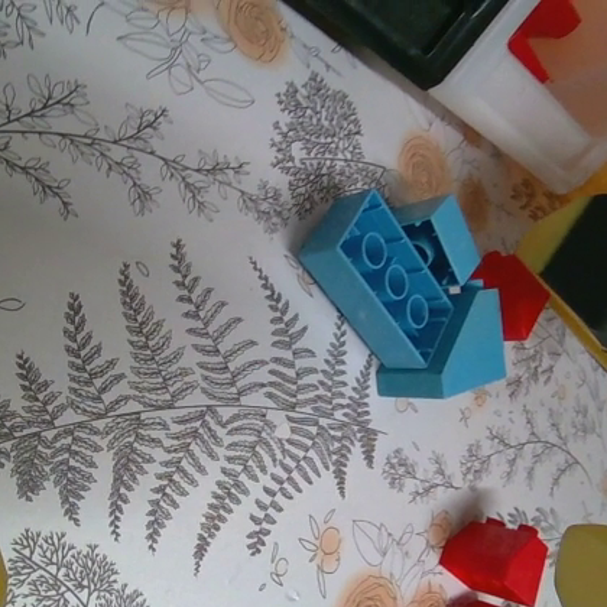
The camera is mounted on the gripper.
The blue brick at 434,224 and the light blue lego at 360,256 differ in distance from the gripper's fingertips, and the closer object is the light blue lego.
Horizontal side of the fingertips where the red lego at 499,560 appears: right
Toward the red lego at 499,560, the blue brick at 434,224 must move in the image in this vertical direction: down.
